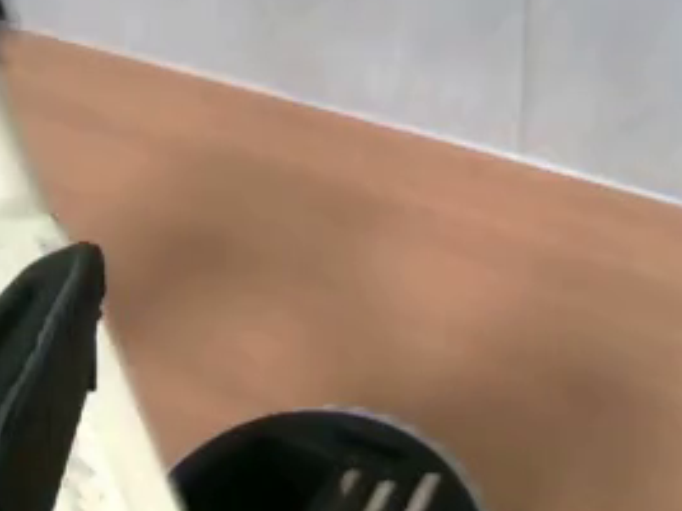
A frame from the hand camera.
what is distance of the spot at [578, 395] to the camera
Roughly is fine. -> About 0.61 meters.
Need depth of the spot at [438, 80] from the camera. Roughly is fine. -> About 0.78 meters.
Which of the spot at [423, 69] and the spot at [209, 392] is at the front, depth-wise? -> The spot at [209, 392].
